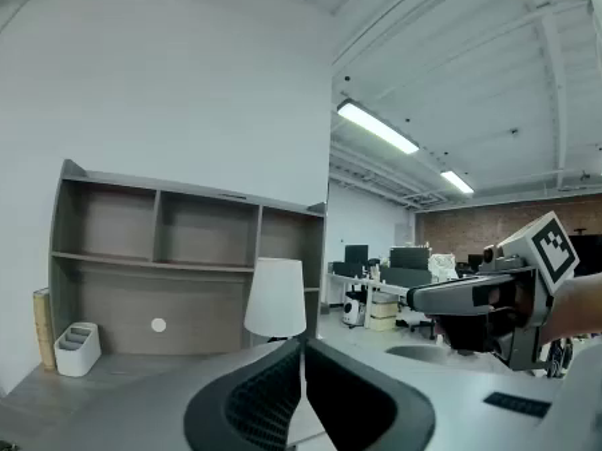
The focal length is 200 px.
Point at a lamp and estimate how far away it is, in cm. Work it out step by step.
Pixel: (276, 299)
Endpoints: (249, 297), (304, 297)
Size in the image = 304 − 249 = 55 px
Physical size ≈ 13.2 cm
Distance = focal length × physical size / size in the image = 200 × 13.2 / 55 = 48.0 cm
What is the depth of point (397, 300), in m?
3.220
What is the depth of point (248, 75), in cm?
76.1
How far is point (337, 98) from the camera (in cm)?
234.1
